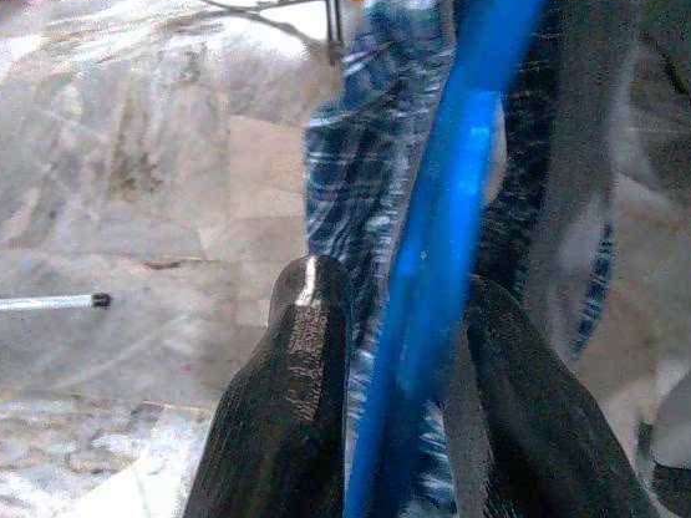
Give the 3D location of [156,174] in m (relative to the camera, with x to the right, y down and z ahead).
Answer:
(-0.447, -0.199, 1.203)

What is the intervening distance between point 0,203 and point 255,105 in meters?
0.657

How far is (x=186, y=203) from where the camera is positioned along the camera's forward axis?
3.699 feet

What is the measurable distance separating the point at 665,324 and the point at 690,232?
0.209 m

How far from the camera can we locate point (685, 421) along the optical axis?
37.9 cm

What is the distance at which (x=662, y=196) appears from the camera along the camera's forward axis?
0.986 meters

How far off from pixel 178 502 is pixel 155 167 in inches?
30.66

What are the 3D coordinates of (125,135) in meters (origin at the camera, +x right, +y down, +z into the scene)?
(-0.572, -0.322, 1.322)

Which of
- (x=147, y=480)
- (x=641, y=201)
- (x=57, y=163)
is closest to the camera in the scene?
(x=147, y=480)

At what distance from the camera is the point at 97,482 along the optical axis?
2.557 feet

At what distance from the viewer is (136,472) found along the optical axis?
2.564 ft

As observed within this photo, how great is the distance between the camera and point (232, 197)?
1.125m

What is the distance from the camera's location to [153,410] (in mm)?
840

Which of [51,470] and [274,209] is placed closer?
[51,470]

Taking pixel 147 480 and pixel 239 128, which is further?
pixel 239 128

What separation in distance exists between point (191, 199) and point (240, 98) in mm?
387

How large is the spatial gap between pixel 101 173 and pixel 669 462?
1.244 metres

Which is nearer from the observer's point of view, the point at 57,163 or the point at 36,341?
the point at 36,341

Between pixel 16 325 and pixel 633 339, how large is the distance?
1120 millimetres

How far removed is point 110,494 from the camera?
0.765m

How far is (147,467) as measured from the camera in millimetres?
785

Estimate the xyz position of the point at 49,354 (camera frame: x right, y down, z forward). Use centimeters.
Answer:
(-54.1, 17.4, 93.0)

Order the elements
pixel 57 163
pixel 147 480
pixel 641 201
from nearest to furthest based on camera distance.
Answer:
1. pixel 147 480
2. pixel 641 201
3. pixel 57 163
